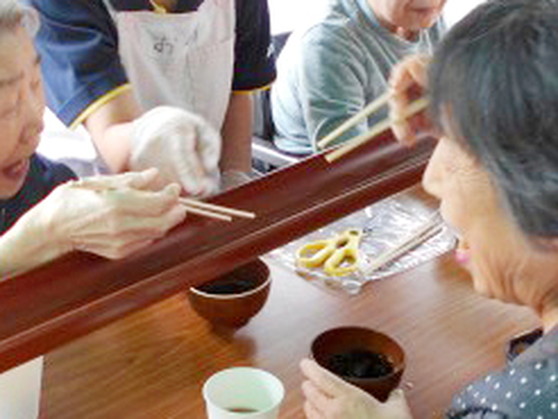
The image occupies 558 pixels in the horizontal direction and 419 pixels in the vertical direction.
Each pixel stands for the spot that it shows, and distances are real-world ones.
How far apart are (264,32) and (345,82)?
10.4 inches

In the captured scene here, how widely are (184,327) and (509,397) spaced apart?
0.74m

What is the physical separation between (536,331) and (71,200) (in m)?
0.86

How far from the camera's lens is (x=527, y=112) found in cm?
100

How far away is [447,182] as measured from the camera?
112 cm

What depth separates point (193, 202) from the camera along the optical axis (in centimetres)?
98

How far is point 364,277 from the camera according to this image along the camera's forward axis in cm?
181

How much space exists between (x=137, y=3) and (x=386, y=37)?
2.40ft

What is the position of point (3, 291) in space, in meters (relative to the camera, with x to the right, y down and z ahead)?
(-0.23, 0.07, 0.80)

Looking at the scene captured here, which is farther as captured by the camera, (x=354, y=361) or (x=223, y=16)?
(x=223, y=16)

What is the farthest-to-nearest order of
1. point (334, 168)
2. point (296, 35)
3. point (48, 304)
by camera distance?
point (296, 35) → point (334, 168) → point (48, 304)

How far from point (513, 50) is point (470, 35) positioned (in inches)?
2.5

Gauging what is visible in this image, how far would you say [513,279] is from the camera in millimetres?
1153

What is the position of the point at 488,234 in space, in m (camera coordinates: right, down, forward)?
(0.24, 0.03, 1.12)

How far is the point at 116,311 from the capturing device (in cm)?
87

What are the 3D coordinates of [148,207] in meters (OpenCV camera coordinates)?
(-0.13, 0.00, 1.01)

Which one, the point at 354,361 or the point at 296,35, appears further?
the point at 296,35

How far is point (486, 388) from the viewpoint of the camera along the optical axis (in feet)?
3.42

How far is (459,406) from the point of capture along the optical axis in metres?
1.08

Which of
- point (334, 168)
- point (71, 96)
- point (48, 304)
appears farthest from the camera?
point (71, 96)

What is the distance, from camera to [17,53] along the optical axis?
1657mm

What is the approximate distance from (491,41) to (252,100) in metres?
1.75

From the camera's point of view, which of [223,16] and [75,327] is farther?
[223,16]
